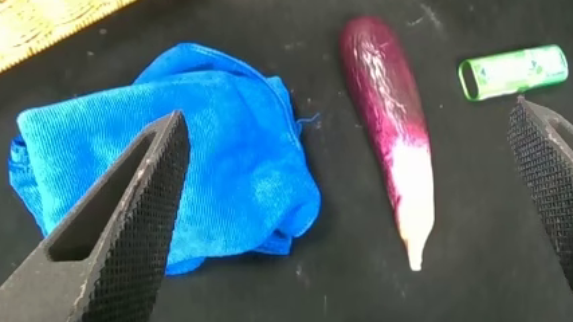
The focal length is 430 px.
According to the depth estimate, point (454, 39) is 330 mm from the camera.
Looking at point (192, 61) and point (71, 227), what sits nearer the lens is point (71, 227).
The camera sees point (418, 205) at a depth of 278 mm.
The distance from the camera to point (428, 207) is 280 mm.
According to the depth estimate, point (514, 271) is 301 mm from the camera.
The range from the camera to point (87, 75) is 287 mm.
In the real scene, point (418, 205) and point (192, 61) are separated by 171 mm, point to point.
